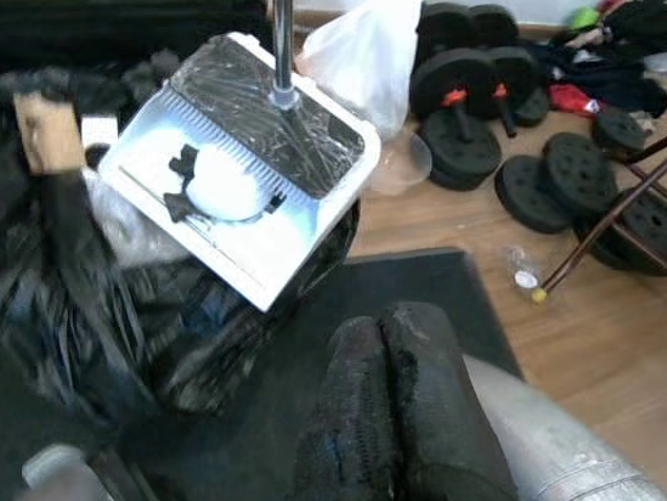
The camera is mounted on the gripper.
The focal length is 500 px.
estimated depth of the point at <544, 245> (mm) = 1117
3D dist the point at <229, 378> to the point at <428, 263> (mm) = 496
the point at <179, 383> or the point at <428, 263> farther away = point at <428, 263>
